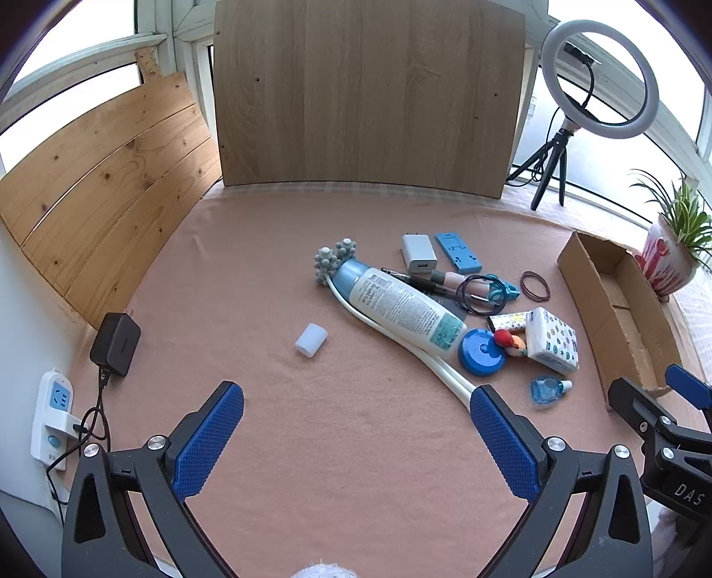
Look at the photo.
camera to pixel [223, 456] longer than camera to pixel [198, 289]? (yes/no)
no

